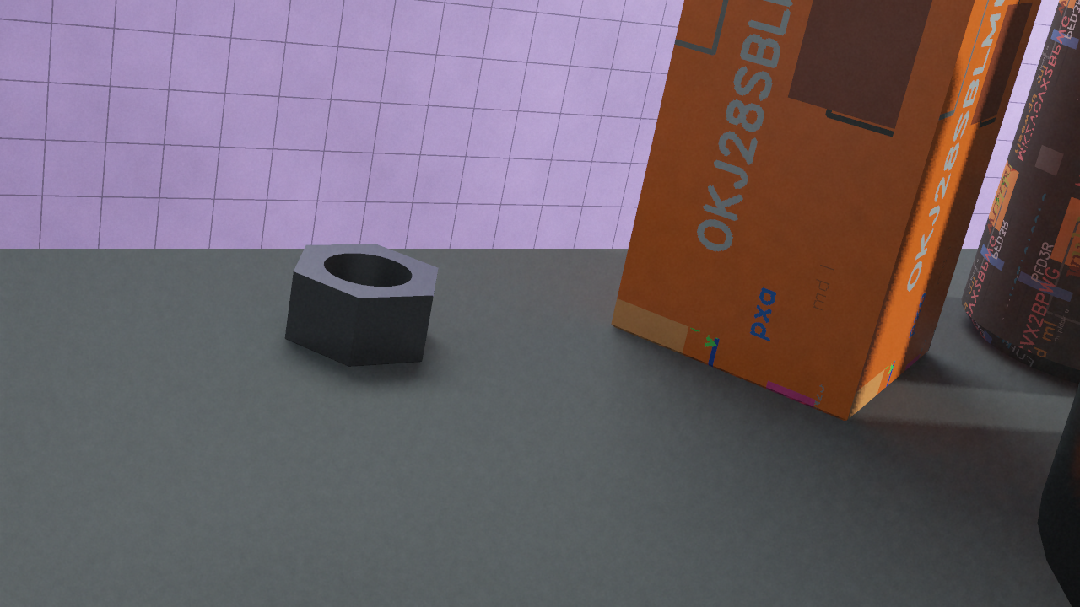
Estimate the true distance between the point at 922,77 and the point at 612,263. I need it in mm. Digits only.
129
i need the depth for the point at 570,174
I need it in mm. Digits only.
792
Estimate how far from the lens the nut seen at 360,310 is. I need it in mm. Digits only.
292
